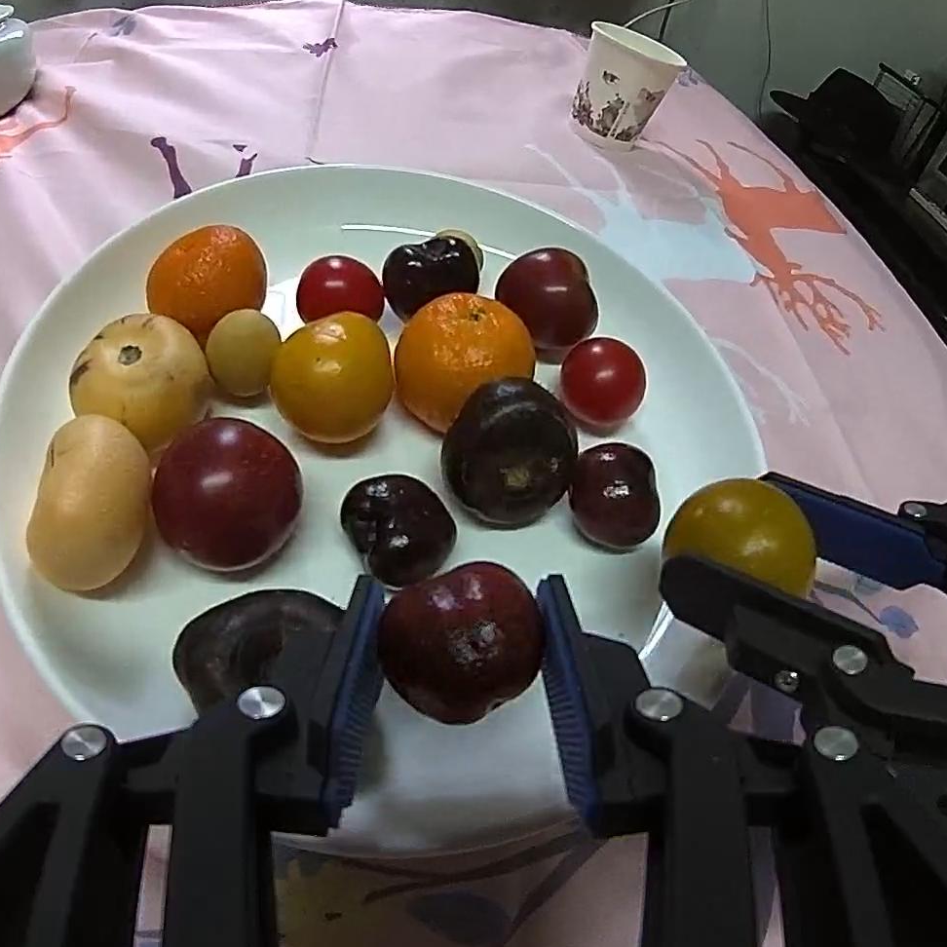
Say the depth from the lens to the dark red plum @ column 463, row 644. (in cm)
10.4cm from the camera.

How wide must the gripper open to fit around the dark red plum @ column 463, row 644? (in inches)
Roughly 1.2in.

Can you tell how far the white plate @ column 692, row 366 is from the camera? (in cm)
22.2cm, roughly.

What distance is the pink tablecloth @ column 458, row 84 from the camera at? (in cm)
Maybe 40.3cm.

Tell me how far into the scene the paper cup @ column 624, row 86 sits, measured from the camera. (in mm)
Somewhere near 345mm.

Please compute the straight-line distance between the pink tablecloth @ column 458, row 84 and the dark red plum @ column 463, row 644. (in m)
My estimate is 0.429m.

